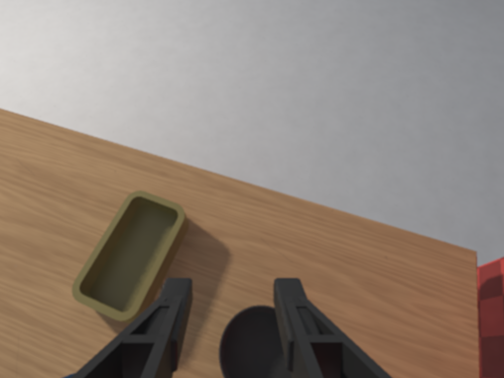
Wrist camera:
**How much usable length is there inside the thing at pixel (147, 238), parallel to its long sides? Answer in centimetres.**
10.1

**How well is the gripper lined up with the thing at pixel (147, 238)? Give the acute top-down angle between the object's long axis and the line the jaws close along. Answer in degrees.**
68

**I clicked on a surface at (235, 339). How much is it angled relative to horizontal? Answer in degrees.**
0

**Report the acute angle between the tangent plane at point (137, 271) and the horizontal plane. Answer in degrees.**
0

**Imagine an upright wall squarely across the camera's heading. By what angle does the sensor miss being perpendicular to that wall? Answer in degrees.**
26

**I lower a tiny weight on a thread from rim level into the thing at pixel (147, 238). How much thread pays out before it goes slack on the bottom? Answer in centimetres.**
2.3

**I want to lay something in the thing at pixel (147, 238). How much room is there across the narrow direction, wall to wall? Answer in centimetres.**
5.3

